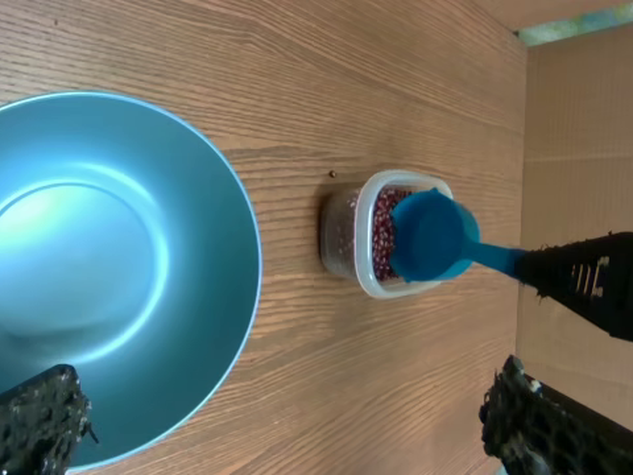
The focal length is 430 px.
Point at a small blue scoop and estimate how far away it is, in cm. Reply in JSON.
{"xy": [441, 246], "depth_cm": 39.4}
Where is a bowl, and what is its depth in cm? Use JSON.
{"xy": [65, 239], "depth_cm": 23.9}
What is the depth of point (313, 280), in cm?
43.0
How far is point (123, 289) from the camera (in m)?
0.26
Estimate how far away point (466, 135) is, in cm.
64.3
